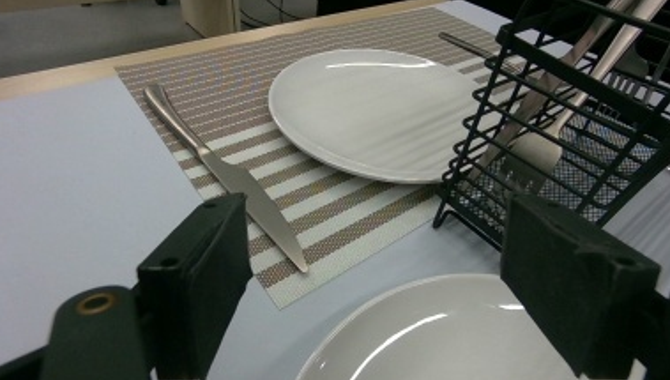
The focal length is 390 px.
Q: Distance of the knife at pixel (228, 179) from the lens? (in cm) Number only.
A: 26.1
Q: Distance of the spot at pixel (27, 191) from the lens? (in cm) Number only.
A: 24.7
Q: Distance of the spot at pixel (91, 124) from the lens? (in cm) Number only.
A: 30.2
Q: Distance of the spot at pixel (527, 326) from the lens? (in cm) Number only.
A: 18.7
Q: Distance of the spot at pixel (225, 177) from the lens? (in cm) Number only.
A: 26.2
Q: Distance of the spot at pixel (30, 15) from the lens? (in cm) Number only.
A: 203.3
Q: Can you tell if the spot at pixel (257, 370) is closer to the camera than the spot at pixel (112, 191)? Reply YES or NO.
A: YES
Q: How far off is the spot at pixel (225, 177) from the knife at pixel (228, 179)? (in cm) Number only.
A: 0.3
